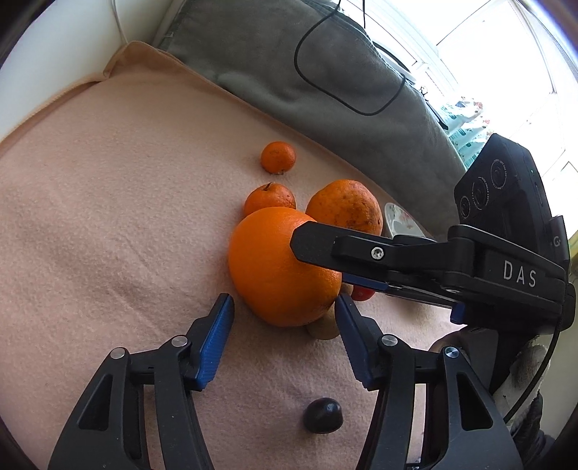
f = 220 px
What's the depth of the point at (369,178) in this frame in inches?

15 inches

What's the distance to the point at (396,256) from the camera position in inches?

3 inches

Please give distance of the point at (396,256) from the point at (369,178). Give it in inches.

13 inches

